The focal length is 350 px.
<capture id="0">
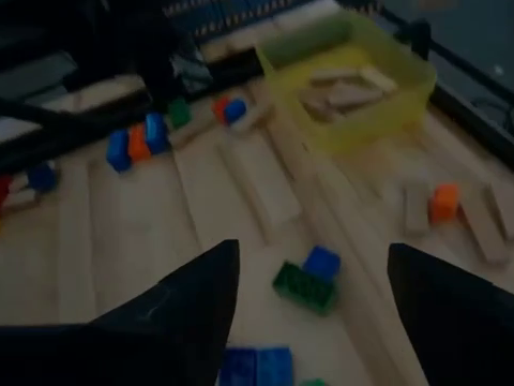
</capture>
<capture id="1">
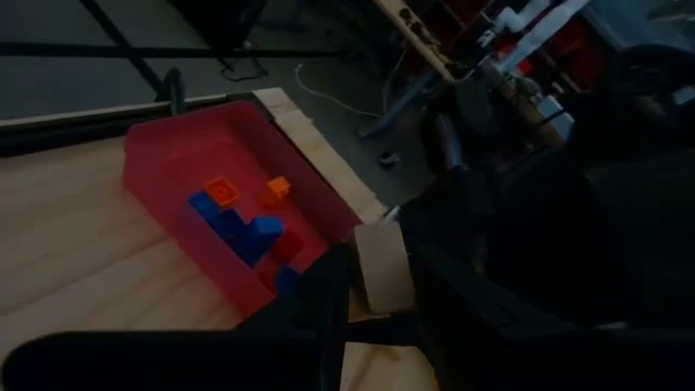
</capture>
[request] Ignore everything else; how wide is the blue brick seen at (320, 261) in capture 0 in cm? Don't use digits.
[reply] four centimetres
